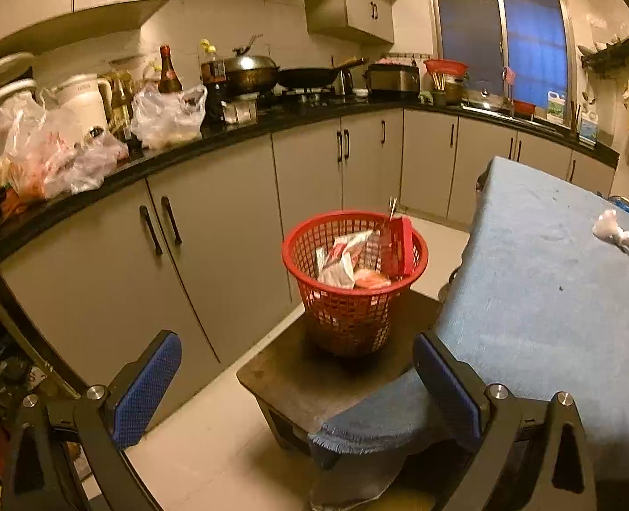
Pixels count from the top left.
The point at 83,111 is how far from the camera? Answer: 0.448 m
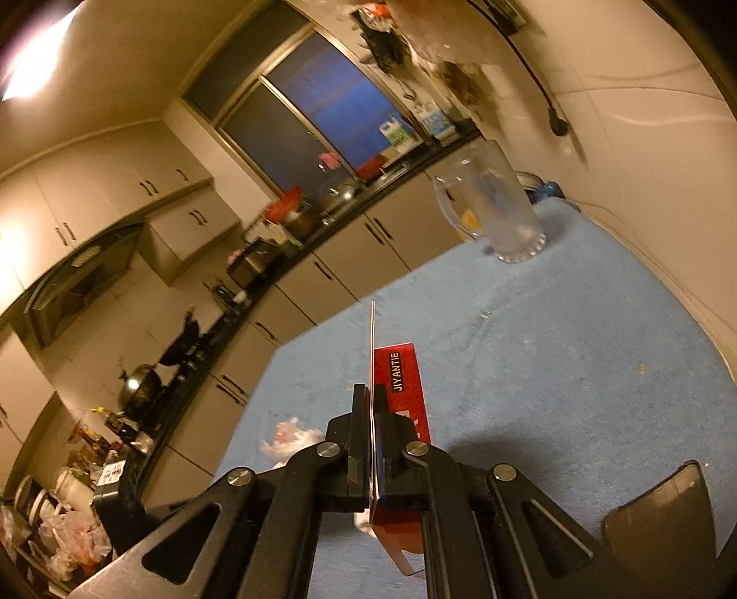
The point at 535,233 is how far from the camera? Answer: 0.309 m
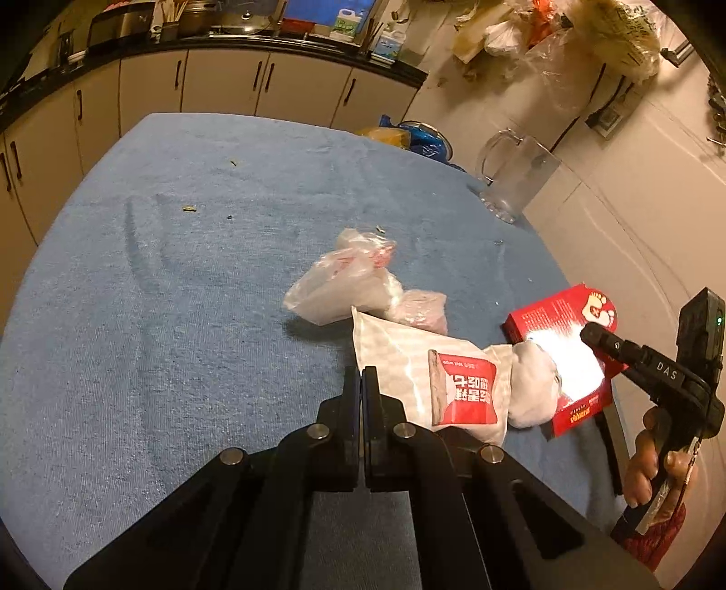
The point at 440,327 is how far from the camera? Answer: 0.165 m
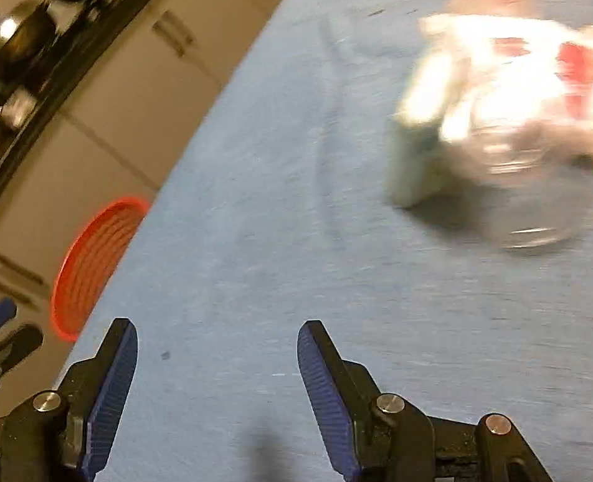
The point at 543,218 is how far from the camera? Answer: 0.155 m
